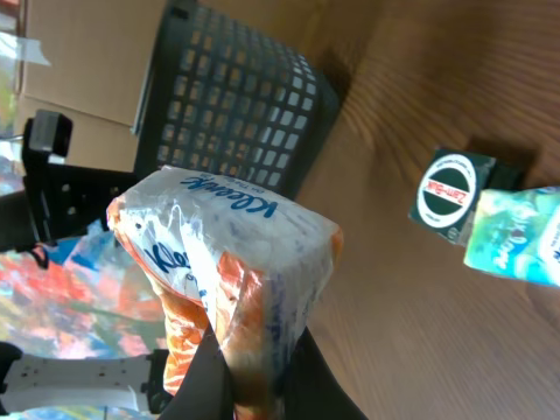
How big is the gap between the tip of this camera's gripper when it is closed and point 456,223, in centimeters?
22.2

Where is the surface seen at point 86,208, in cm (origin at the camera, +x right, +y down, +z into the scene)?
(-17.5, -0.2, 32.8)

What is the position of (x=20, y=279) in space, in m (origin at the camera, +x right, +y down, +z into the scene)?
(-0.832, 0.223, 1.136)

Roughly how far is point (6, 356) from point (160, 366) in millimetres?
223

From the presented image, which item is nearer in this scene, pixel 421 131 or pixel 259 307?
pixel 259 307

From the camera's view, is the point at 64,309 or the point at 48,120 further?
the point at 64,309

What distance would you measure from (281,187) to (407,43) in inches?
11.22

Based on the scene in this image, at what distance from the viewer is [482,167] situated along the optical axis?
0.265 meters

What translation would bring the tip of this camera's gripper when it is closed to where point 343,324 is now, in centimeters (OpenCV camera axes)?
(7.8, 9.2, 32.9)

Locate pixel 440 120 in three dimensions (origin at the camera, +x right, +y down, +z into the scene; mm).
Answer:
(145, -81, 358)

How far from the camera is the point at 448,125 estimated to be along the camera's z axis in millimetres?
346

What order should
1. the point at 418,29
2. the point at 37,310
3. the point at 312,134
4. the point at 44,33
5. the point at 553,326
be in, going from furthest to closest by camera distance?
the point at 37,310, the point at 44,33, the point at 312,134, the point at 418,29, the point at 553,326

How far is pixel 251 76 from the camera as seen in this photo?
0.524m

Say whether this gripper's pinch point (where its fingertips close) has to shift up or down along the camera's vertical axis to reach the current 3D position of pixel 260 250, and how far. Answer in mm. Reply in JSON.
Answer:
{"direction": "up", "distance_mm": 27}

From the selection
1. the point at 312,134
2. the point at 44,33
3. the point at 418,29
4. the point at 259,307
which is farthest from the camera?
the point at 44,33

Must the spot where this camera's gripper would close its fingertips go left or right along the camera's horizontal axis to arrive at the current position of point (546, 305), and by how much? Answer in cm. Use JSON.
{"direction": "right", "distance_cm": 16.1}

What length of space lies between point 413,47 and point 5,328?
147.0 cm

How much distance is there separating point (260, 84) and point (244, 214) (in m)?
0.479

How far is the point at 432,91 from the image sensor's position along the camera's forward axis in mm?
379

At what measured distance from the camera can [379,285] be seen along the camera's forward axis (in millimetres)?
381

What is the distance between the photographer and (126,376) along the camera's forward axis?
52.1 centimetres

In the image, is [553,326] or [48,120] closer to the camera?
[553,326]

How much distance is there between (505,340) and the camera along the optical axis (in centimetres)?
24.7

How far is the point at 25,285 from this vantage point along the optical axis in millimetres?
1150

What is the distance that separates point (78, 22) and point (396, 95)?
74.0 centimetres

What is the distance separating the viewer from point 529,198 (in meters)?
0.227

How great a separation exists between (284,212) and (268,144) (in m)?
0.496
